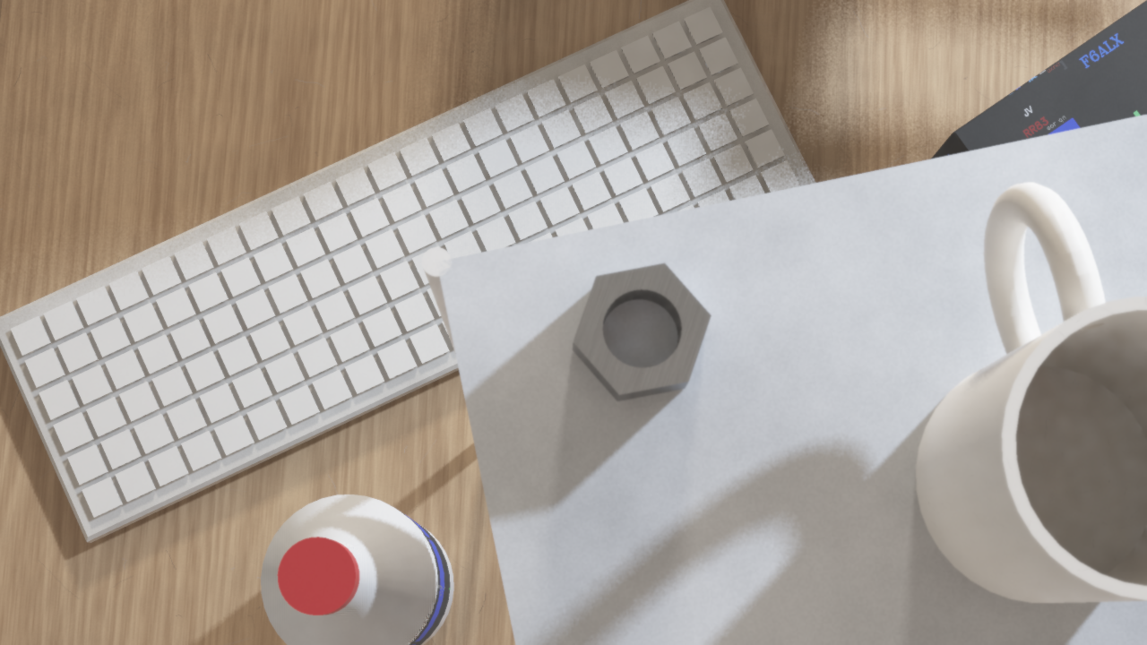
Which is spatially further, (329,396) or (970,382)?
(329,396)

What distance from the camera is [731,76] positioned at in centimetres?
109.2

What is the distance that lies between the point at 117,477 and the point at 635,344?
0.581m

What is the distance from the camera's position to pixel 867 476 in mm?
537

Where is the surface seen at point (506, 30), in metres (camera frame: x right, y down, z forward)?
(-0.037, -0.162, 1.112)

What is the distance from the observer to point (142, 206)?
109.6 centimetres

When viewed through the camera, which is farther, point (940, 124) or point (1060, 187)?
point (940, 124)

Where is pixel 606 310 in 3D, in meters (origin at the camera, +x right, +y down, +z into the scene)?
(0.009, -0.003, 0.526)

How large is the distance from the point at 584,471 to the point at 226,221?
58.4 cm

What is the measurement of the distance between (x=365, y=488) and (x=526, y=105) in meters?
0.225

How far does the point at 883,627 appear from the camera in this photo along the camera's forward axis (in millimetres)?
532

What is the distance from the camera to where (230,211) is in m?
1.083

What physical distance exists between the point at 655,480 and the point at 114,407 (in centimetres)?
58.9

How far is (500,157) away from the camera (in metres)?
1.084

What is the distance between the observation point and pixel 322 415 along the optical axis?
1.066 m

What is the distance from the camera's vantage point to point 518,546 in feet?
1.752
